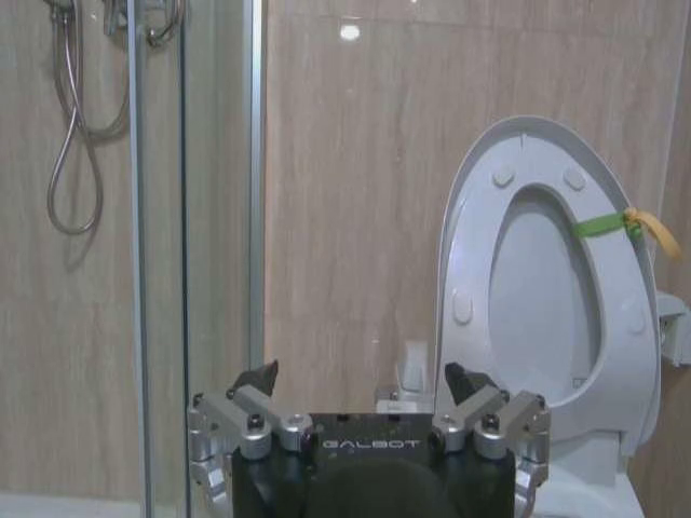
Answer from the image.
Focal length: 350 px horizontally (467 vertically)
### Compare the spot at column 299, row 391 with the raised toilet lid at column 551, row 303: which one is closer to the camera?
The raised toilet lid at column 551, row 303.

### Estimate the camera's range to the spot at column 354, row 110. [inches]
~36.5 inches.

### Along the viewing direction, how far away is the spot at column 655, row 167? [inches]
~36.5 inches.

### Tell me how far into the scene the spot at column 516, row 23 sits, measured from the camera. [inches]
~35.0 inches.

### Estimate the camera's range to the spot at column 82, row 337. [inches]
~38.9 inches.

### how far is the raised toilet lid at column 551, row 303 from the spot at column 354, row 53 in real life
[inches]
~25.5 inches.

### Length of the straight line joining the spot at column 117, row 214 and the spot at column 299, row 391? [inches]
~24.7 inches.

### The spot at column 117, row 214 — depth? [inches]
~38.0 inches.

